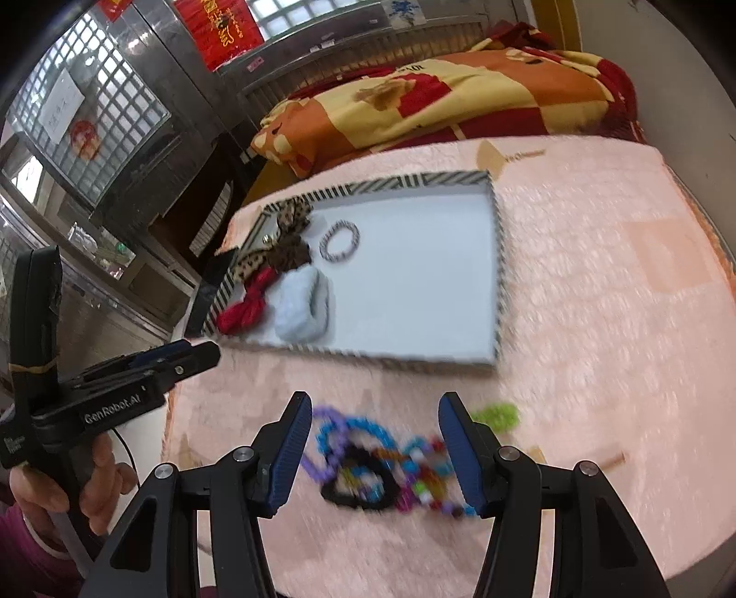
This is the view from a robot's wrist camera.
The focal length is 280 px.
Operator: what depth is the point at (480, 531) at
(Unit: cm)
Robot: The point at (480, 531) sits about 15.7 centimetres away.
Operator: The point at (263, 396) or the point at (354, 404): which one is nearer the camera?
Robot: The point at (354, 404) is closest.
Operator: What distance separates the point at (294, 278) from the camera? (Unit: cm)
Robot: 28.3 centimetres, roughly.
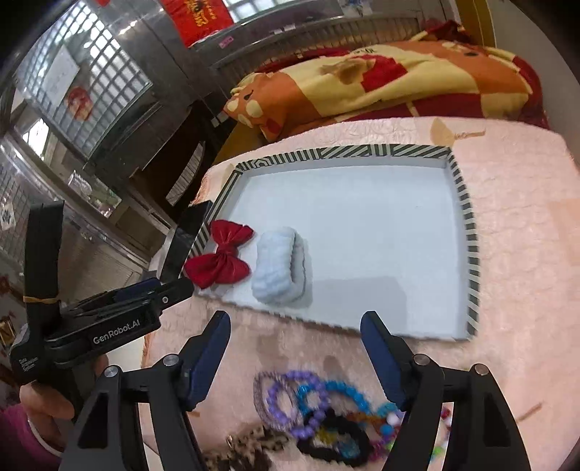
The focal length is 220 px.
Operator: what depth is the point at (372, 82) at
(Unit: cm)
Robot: The point at (372, 82) sits about 25.9 centimetres away.
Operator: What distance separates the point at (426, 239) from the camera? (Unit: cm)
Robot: 20.1 centimetres, roughly.
